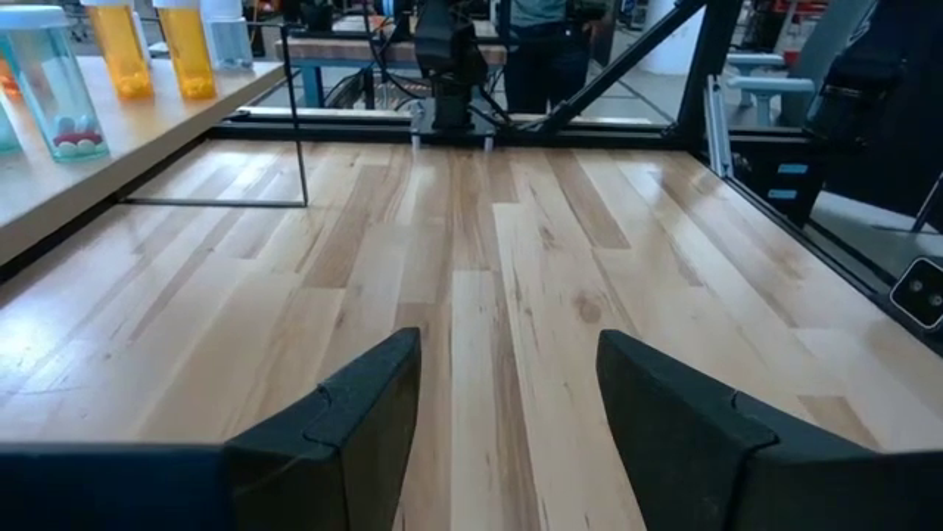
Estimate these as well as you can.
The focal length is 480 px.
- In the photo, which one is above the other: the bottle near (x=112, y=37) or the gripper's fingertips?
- the bottle near (x=112, y=37)
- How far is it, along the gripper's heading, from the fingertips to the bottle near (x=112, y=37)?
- 230 mm
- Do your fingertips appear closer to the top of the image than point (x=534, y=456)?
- yes
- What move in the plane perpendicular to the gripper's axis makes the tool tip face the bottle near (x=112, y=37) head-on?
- 238 mm left, 91 mm up
